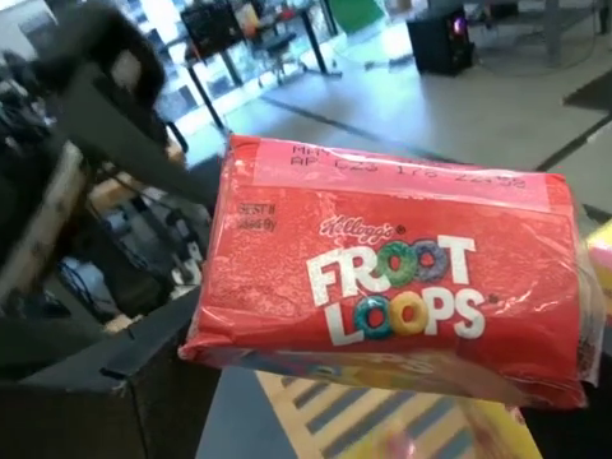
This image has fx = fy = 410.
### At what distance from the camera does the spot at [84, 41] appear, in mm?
169 millimetres

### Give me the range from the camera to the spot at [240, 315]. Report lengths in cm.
7.0 centimetres

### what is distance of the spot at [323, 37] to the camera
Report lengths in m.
3.899 metres

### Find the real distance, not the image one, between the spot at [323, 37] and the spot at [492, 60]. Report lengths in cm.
156.3 centimetres

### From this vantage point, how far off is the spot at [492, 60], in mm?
3259 millimetres

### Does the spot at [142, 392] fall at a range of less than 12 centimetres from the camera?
yes

